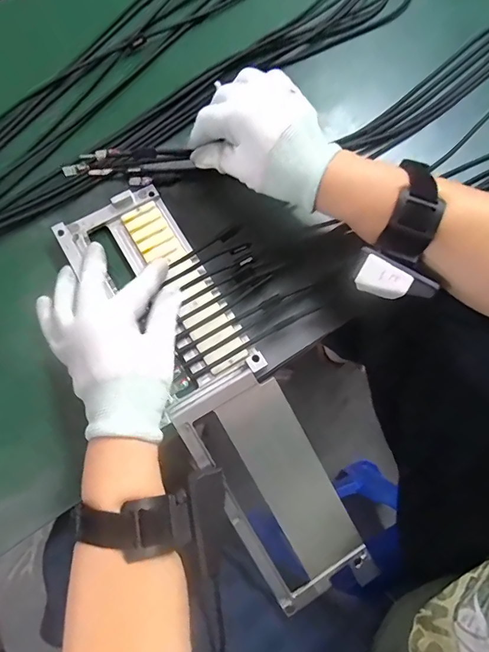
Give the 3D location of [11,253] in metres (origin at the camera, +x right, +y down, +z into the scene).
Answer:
(-0.216, -0.068, 0.395)

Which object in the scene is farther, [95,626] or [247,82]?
[247,82]

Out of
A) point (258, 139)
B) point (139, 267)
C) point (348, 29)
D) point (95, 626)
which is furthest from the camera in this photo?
point (348, 29)

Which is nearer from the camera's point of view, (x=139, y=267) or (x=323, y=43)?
(x=139, y=267)

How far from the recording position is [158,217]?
15.46 inches

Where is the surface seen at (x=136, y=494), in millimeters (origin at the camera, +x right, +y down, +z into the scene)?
(-71, 111, 281)

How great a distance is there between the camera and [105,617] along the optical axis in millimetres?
265

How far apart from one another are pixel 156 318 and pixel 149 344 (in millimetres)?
23

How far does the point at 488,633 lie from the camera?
25.8 centimetres

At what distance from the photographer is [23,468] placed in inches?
13.43

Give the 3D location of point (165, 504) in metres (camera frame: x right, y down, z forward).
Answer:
(-0.053, 0.120, 0.286)

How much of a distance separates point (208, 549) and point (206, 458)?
0.211 feet

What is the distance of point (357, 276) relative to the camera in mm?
326

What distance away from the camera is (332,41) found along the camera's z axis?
46.3cm

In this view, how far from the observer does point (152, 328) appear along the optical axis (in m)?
0.33

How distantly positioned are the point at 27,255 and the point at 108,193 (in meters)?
0.10

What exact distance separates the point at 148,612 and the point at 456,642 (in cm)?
20.5

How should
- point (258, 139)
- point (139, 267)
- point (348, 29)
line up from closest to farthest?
point (258, 139) < point (139, 267) < point (348, 29)

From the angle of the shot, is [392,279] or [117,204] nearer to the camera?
[392,279]

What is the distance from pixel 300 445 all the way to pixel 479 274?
0.629 feet

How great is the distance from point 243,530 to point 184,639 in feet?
0.28

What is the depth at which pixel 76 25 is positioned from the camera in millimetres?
475

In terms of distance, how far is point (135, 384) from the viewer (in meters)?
0.30
